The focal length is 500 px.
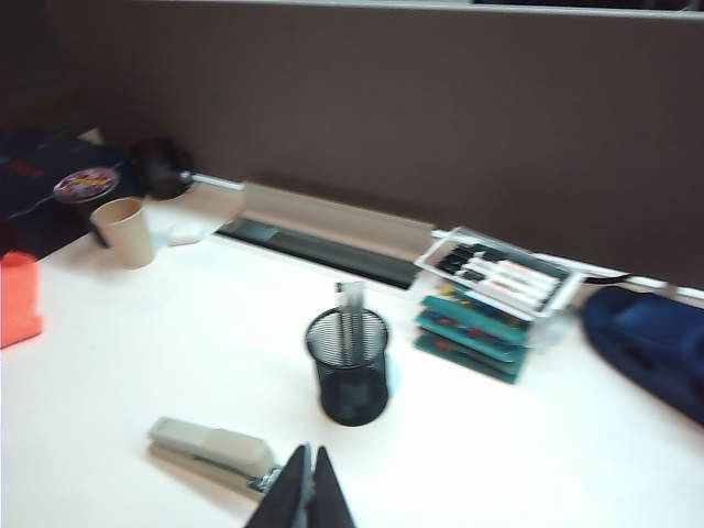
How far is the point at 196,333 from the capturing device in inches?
26.76

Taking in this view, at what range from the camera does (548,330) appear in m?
0.636

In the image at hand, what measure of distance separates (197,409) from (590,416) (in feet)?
1.421

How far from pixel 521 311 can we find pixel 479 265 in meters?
0.087

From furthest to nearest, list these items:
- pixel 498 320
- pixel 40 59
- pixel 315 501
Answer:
1. pixel 40 59
2. pixel 498 320
3. pixel 315 501

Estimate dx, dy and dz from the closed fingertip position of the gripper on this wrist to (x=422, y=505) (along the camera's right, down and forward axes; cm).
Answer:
(7.0, 19.1, 37.6)

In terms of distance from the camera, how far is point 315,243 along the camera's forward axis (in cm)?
83.1

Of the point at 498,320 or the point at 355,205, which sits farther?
the point at 355,205

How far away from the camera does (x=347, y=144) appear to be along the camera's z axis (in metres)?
0.779

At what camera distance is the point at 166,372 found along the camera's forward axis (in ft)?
2.061

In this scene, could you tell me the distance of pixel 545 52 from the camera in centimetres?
56.8

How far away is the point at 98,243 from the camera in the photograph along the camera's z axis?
0.876 m

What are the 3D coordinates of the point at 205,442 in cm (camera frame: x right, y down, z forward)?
(-15.0, 17.6, 49.1)

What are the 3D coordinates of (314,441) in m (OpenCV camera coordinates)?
(-0.047, 0.191, 0.533)

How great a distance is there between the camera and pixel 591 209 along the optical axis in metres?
0.650

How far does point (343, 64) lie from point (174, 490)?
1.855 ft

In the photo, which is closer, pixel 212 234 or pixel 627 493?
pixel 627 493

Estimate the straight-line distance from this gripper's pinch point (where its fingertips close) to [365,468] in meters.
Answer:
0.444

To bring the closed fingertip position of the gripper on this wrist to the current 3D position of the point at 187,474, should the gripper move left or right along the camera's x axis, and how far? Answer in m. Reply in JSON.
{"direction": "left", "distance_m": 0.166}

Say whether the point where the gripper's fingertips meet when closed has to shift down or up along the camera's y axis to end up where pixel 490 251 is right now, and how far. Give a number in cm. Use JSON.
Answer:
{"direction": "up", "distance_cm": 5.1}

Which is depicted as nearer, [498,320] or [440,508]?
[440,508]

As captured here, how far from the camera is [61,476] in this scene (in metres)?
0.522

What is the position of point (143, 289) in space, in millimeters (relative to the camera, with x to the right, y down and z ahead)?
(-327, 42, 764)

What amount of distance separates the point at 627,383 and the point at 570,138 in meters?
0.294

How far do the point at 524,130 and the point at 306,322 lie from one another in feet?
1.237

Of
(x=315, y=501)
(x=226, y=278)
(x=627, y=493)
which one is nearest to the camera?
(x=315, y=501)

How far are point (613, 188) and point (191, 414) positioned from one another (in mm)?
571
